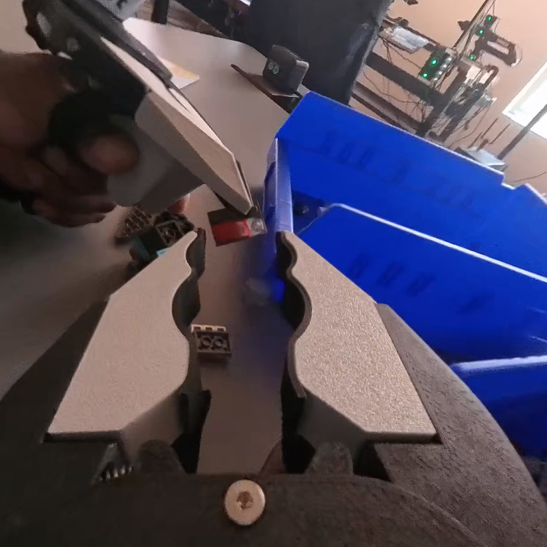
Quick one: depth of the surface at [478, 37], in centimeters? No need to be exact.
259
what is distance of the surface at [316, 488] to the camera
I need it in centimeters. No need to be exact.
5
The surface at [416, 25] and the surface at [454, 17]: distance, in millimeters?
313
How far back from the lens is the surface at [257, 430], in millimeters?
196
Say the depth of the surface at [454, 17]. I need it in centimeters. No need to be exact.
319
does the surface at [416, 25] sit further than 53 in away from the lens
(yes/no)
yes
